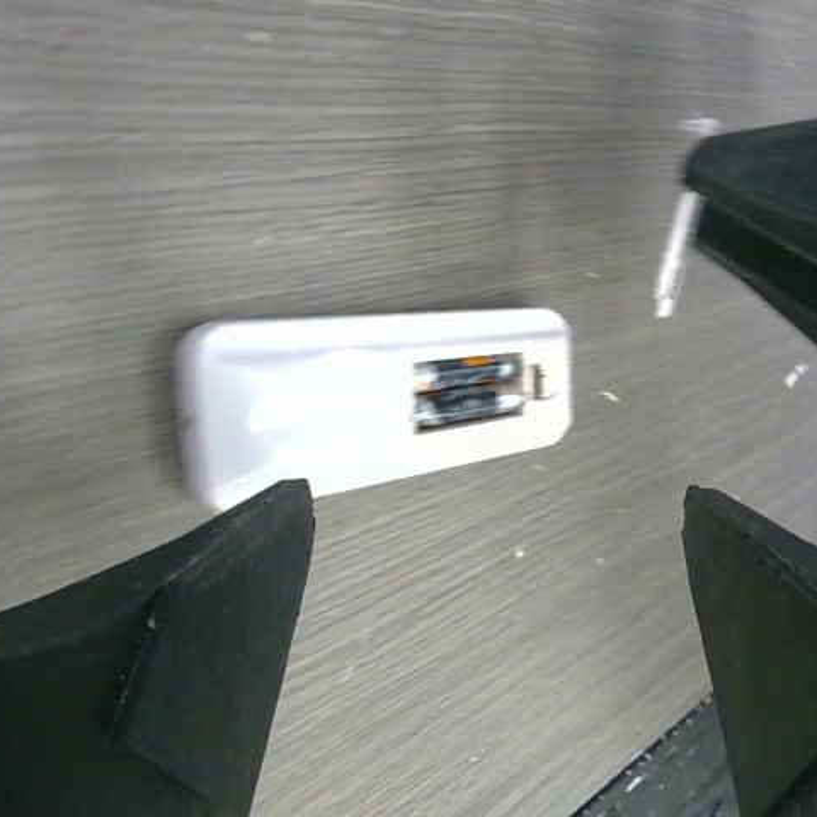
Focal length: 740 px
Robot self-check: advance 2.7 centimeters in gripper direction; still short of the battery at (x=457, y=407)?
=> yep
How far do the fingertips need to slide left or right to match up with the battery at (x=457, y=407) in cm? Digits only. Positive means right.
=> -1.3
